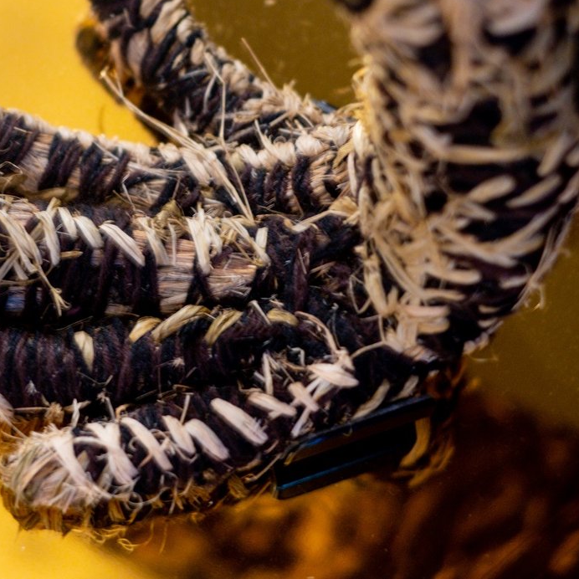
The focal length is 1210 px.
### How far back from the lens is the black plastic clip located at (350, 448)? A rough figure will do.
17 centimeters

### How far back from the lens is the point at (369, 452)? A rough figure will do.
17 centimeters

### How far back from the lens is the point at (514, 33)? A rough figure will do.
12 centimeters

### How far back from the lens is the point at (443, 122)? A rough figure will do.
13 centimeters

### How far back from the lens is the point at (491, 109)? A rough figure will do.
12 centimeters

